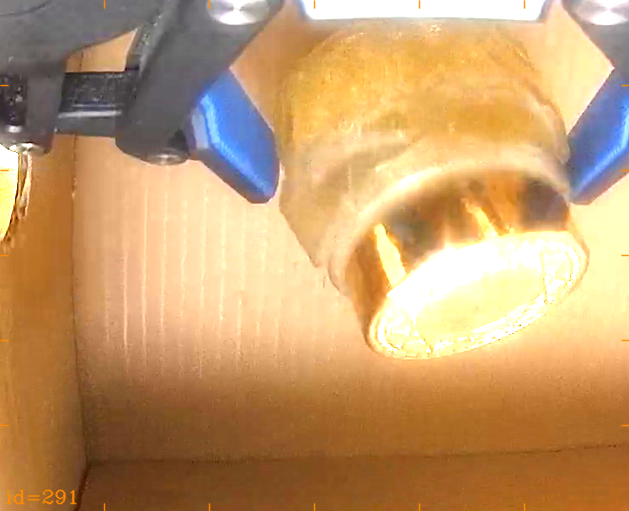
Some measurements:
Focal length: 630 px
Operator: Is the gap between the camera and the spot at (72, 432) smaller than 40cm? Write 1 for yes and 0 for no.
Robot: 1
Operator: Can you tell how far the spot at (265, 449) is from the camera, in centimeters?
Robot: 22.0
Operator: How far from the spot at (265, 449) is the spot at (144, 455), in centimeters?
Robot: 4.4
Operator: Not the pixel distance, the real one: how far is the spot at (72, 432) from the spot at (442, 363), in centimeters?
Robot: 13.2
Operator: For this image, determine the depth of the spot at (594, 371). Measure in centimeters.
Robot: 23.4
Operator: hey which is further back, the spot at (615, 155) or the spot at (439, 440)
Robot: spot at (439, 440)
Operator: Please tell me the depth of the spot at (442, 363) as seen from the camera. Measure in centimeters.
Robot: 22.3
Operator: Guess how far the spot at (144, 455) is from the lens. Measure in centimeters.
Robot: 21.2
